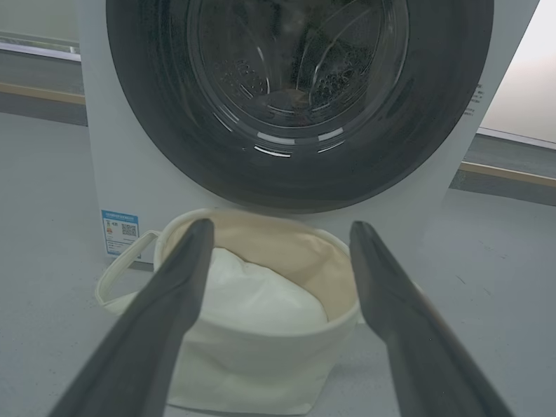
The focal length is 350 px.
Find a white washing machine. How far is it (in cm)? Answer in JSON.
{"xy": [296, 66], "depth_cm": 52.3}
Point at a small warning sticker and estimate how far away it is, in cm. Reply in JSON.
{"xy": [119, 223], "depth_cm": 66.2}
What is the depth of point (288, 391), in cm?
49.1
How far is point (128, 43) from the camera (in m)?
0.441
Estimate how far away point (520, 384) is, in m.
0.636
